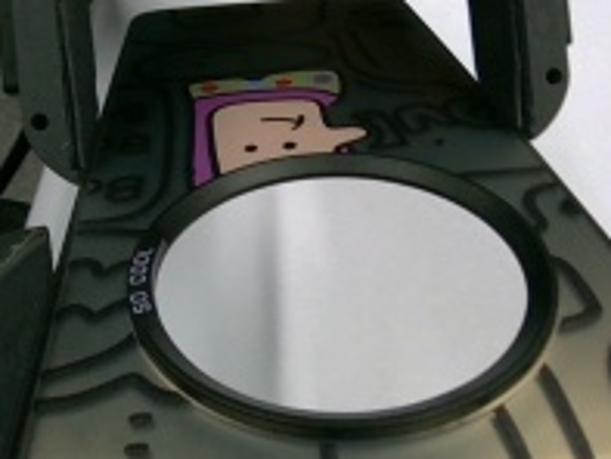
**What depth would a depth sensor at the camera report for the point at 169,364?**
approximately 7.7 cm

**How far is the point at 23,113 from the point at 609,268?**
approximately 9.6 cm

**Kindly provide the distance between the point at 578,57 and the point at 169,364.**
approximately 37.5 cm

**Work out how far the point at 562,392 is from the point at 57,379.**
approximately 5.7 cm

